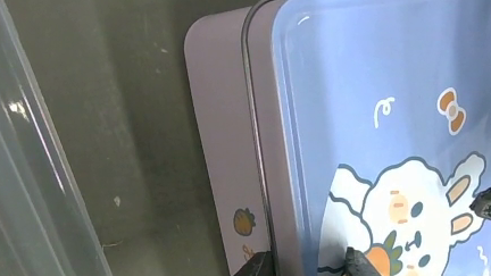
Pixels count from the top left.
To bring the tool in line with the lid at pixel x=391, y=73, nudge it right.
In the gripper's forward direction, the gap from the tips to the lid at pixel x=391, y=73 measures 0.043 meters.
